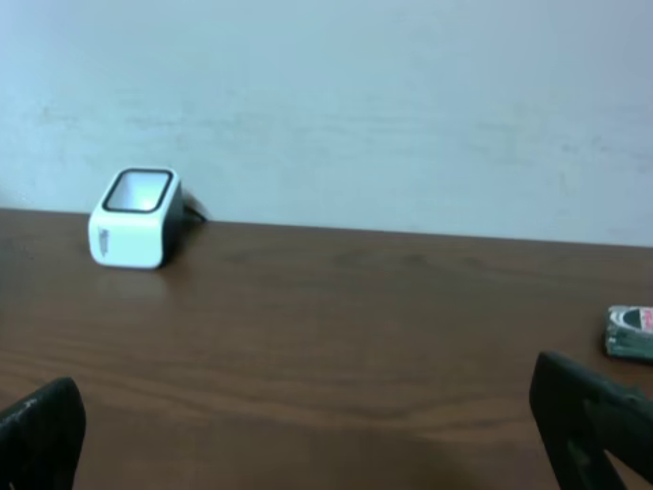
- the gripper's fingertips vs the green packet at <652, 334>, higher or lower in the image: Lower
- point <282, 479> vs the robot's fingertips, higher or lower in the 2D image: Lower
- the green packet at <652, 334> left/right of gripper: Right
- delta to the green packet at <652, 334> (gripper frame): Right by 0.306 m; down by 0.155 m; forward by 0.238 m
